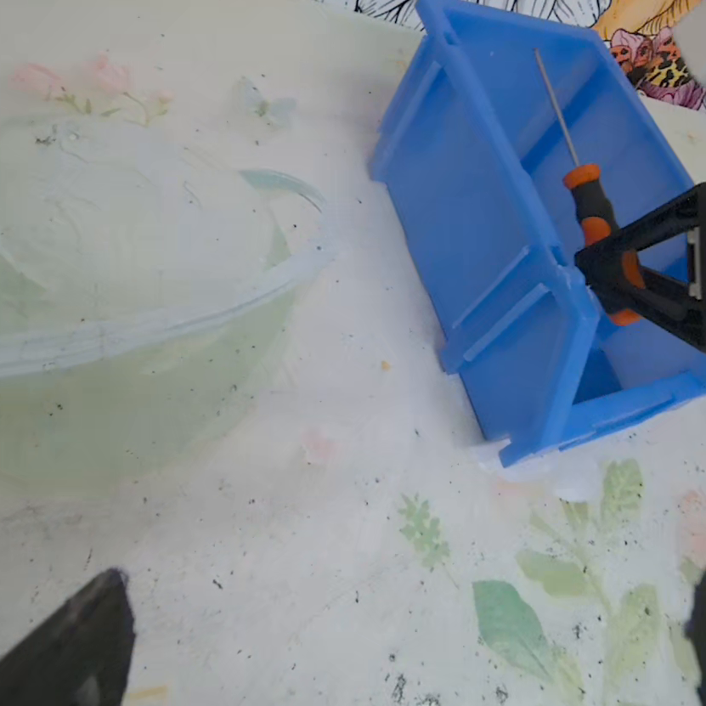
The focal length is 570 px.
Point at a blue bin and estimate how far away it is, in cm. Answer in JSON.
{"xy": [563, 378], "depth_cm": 25.7}
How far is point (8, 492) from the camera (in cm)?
22.2
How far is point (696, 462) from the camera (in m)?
0.396
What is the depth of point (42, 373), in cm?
24.7
